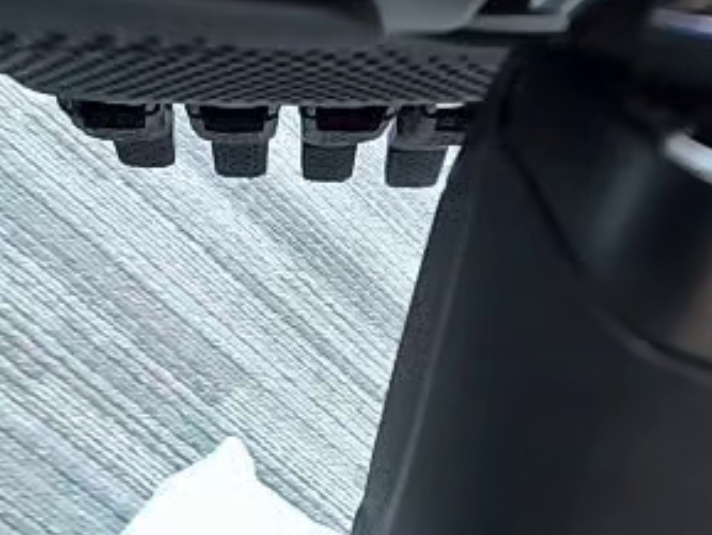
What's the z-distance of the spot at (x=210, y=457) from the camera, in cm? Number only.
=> 46
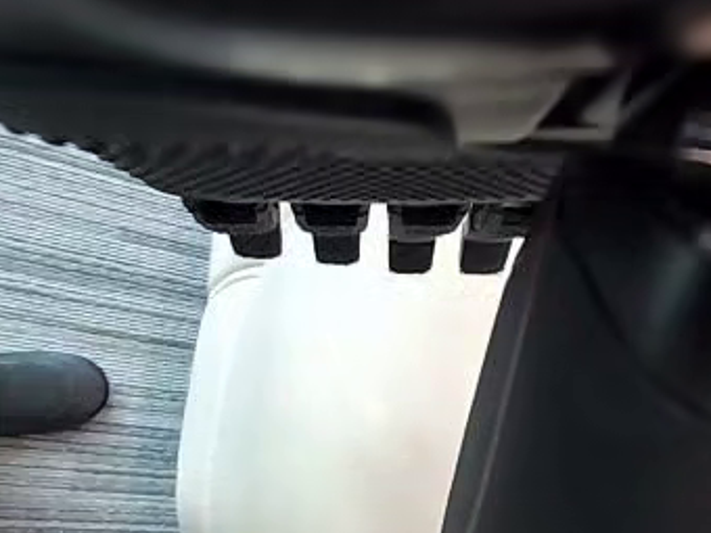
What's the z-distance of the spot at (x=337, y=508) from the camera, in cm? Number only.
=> 25
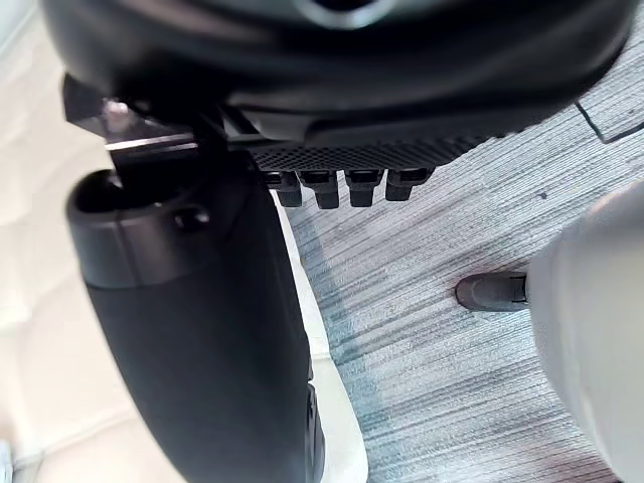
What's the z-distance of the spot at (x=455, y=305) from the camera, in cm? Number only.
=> 57
